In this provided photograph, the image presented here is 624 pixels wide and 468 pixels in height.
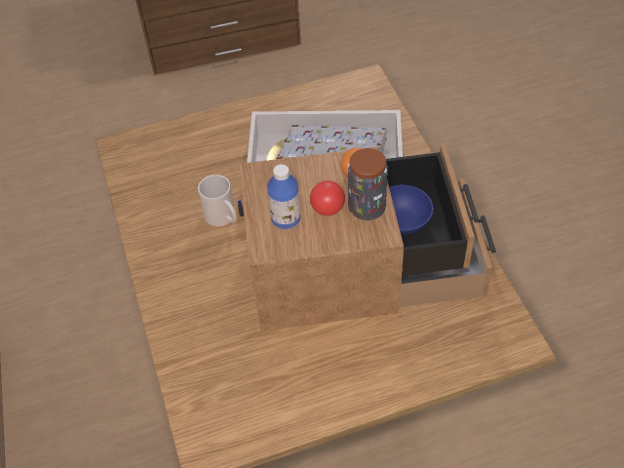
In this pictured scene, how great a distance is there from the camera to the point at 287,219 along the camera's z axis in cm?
169.9

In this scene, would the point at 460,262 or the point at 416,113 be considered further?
the point at 416,113

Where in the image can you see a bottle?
(284, 198)

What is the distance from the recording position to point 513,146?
3214 millimetres

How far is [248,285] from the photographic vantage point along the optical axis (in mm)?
1939

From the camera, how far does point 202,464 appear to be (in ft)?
5.503

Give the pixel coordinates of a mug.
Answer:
[216,207]

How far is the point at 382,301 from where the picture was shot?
72.10 inches

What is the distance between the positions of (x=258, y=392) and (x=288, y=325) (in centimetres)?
16.8

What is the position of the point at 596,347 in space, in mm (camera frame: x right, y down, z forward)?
(895, 358, 2670)

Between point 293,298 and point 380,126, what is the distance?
62.6cm

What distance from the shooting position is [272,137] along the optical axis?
2.220m

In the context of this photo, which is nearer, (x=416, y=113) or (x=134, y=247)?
(x=134, y=247)

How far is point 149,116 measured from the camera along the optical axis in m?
3.395

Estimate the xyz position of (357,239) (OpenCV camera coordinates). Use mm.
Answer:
(91, 11, 1698)

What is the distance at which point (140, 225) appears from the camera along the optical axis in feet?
6.756

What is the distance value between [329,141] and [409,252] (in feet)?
1.583

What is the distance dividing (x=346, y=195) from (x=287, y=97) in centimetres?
63.8

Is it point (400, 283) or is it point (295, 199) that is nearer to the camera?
point (295, 199)
